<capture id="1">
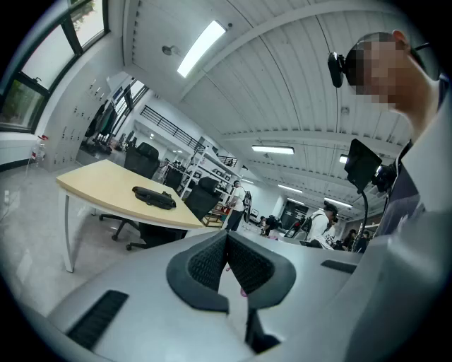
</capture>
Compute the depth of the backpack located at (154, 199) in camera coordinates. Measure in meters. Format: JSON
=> {"result_m": 0.68}
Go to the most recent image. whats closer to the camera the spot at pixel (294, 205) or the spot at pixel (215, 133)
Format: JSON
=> {"result": "spot at pixel (215, 133)"}
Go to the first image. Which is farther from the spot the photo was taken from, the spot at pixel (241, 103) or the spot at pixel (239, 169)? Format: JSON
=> {"result": "spot at pixel (239, 169)"}
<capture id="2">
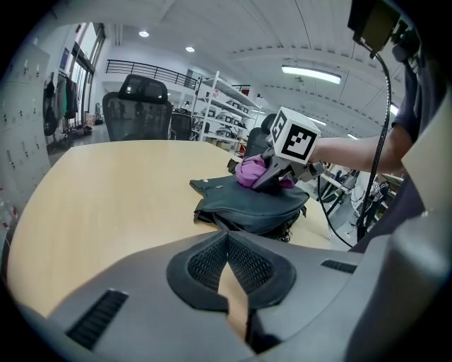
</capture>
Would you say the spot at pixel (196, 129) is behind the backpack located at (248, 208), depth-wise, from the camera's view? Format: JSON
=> {"result": true}
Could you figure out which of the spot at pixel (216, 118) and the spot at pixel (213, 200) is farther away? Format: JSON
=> {"result": "spot at pixel (216, 118)"}
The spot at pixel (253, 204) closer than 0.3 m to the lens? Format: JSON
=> {"result": true}
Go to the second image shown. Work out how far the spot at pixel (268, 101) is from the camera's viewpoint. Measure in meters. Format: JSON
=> {"result_m": 3.79}
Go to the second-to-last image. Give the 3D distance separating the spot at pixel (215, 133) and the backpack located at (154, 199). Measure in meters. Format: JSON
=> {"result_m": 3.48}
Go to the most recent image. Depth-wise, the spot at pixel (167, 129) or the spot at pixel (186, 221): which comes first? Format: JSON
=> {"result": "spot at pixel (186, 221)"}
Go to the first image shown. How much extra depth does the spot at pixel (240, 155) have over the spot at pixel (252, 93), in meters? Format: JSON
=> {"result_m": 2.83}
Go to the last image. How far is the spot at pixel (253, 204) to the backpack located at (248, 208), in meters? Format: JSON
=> {"result_m": 0.02}
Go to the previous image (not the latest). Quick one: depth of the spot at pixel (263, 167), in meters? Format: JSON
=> {"result_m": 4.46}
